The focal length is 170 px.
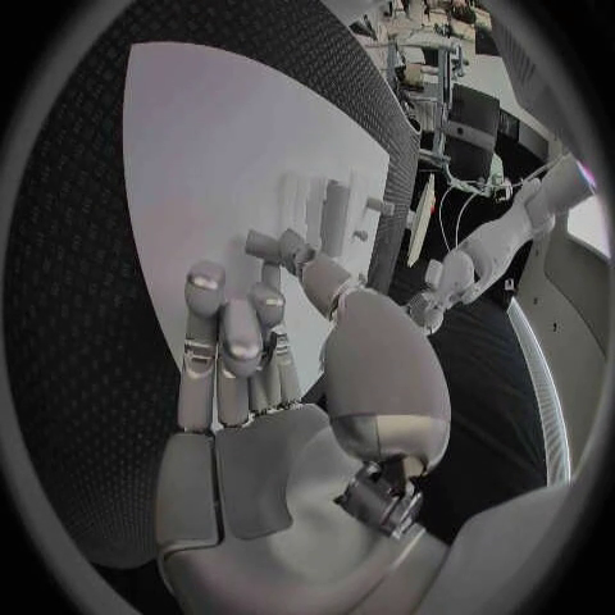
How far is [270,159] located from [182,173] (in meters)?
0.066

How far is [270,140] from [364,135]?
16.2 centimetres

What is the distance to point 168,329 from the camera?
0.324 feet

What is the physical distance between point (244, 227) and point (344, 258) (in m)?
0.165

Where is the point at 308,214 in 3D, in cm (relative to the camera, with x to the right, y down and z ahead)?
(0.5, -7.0, 15.4)

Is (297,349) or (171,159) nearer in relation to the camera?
(171,159)

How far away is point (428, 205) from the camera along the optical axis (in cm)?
114.7

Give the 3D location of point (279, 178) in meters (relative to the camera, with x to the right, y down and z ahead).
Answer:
(-0.019, -0.084, 0.125)

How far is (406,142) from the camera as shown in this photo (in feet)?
1.088

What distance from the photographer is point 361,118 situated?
0.173 metres

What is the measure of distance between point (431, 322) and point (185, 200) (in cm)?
48.1

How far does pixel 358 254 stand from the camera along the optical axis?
11.37 inches

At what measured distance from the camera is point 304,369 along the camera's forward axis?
294 mm

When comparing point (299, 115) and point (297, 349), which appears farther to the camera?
point (297, 349)

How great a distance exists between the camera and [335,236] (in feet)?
0.539

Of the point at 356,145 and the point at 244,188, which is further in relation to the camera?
the point at 356,145

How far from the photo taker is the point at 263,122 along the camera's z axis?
9.4 cm

